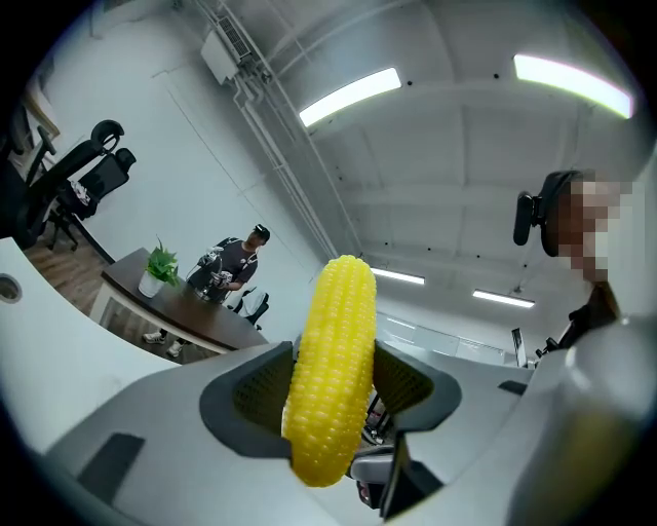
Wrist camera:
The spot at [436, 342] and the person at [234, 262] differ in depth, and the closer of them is the person at [234, 262].
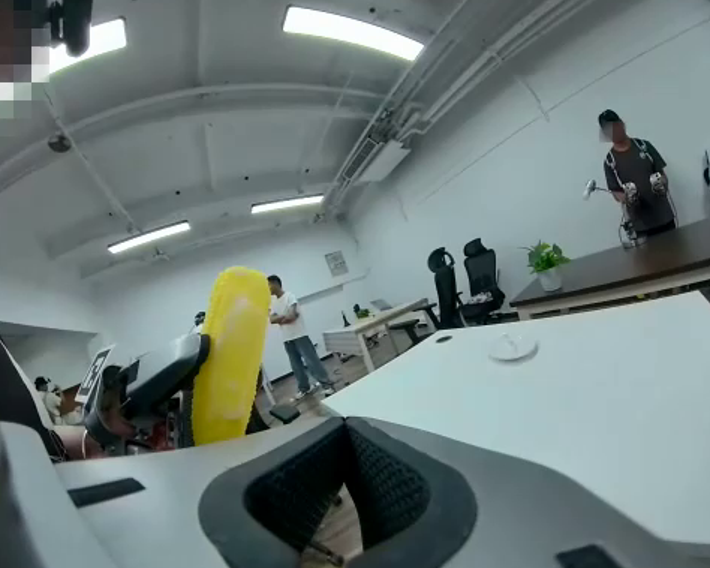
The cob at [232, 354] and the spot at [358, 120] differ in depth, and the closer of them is the cob at [232, 354].
